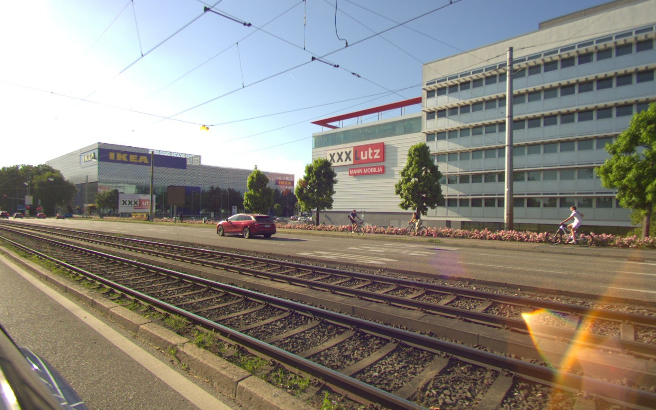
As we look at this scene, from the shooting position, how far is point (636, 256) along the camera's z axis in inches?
538

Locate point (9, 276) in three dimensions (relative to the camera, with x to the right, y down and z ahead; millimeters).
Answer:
(-7209, 1580, 7702)

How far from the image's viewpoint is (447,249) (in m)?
16.5

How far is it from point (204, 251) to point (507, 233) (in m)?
16.9

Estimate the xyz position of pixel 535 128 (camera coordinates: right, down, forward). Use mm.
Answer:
(27061, -9785, 45590)

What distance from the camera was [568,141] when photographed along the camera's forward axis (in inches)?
1697

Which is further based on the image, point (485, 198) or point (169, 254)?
point (485, 198)

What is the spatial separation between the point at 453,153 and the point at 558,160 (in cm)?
1350

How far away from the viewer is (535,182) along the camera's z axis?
45.4 m

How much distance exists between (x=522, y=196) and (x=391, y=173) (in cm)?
3650

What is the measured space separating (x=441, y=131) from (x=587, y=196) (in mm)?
20709

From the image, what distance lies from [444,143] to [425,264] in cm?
4624

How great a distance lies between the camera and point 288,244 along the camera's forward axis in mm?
18592

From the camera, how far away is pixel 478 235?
841 inches

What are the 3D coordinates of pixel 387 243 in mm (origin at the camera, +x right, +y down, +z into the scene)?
(3609, 2256, 21084)

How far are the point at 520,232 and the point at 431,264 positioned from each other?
445 inches

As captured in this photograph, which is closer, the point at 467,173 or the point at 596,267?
the point at 596,267

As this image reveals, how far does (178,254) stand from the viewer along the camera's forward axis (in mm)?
13980

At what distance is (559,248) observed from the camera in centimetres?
1648

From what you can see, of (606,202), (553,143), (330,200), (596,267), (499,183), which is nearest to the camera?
(596,267)

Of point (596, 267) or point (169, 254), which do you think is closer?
point (596, 267)

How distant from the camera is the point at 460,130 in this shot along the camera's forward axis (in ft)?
171

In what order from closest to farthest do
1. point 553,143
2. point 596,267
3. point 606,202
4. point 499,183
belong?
1. point 596,267
2. point 606,202
3. point 553,143
4. point 499,183
